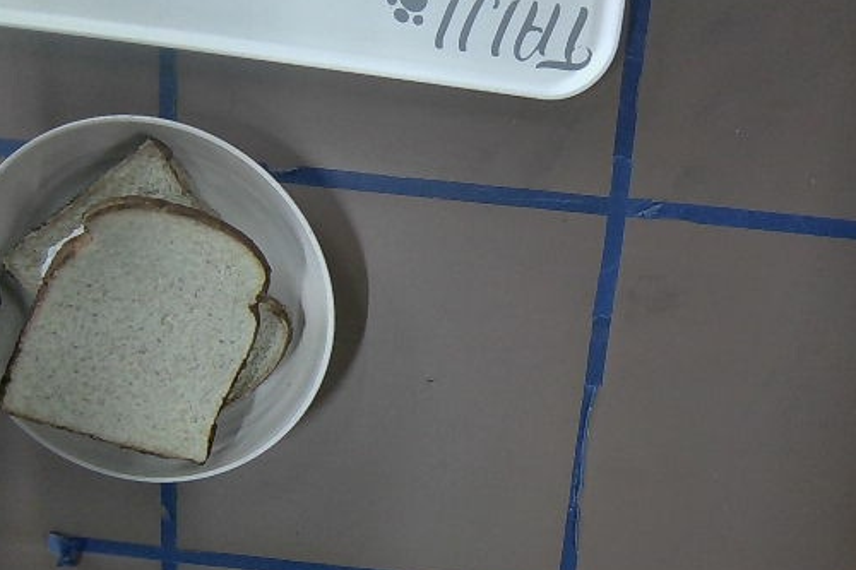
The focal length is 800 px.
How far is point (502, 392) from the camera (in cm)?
45.5
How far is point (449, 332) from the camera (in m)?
0.448
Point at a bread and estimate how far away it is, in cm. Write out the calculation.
Location: (141, 327)
Opposite edges: (97, 436), (188, 207)
Size in pixels = √((188 - 97)² + (436 - 207)²) = 246 px
Actual size ≈ 12.9 cm
Distance = focal length · actual size / size in pixels = 800 · 12.9 / 246 = 42.0 cm
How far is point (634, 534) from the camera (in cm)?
47.2
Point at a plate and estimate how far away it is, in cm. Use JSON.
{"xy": [53, 168], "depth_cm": 40.8}
